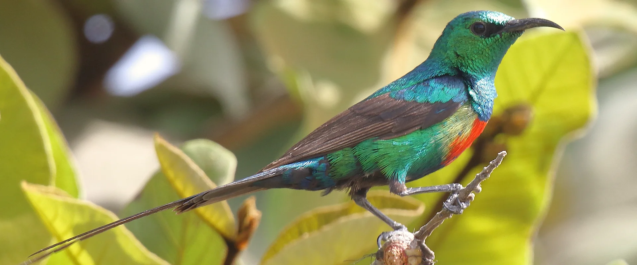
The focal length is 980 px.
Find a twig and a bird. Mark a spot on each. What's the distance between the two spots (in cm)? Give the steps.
Twig: pixel (460, 196), depth ≈ 23.4 cm
Bird: pixel (385, 125), depth ≈ 25.5 cm
Offset across the image ≈ 2.4 cm
Depth offset = 25.5 - 23.4 = 2.1 cm
Distance = √(offset across the image² + depth offset²) = √(2.4² + 2.1²) = 3.2 cm
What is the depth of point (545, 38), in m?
0.30
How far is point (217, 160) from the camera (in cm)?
29.2
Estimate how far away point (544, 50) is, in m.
0.30
